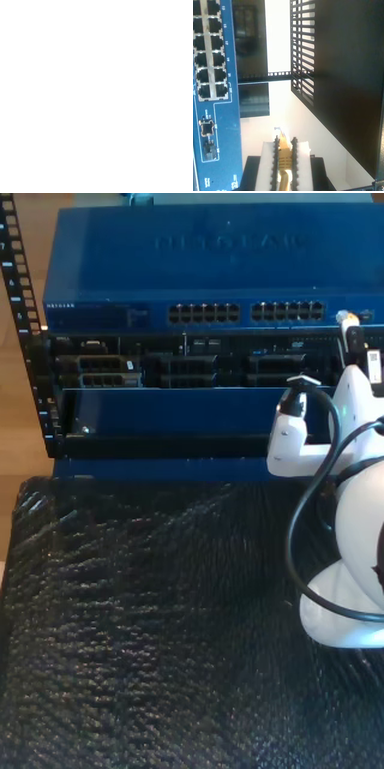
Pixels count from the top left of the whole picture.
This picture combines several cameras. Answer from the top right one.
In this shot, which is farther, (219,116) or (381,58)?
(381,58)

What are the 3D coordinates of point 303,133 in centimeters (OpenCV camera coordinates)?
(21.8, 55.7, 355.1)

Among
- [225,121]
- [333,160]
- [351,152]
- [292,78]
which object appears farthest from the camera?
[333,160]

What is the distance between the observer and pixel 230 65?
0.718 feet

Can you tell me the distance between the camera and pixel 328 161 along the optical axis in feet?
12.95

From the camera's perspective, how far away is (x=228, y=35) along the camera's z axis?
0.693ft

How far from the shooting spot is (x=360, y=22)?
29.4 centimetres

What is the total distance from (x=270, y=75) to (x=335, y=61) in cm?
64.0

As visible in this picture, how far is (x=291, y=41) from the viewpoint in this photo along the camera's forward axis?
0.64 meters

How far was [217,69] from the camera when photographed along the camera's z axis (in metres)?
0.22

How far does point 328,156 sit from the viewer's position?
3.86 m

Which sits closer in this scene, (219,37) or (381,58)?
(219,37)

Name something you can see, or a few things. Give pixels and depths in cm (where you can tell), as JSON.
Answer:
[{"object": "port rows", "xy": [205, 47], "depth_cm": 20.9}, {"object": "pale-yellow cable", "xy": [284, 161]}]

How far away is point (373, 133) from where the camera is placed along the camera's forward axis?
284mm

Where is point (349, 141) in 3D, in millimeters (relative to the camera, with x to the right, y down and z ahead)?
(87, 66, 349)

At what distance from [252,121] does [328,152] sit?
133.7 centimetres

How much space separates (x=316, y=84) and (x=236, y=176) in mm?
264

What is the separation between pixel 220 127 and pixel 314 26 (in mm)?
297
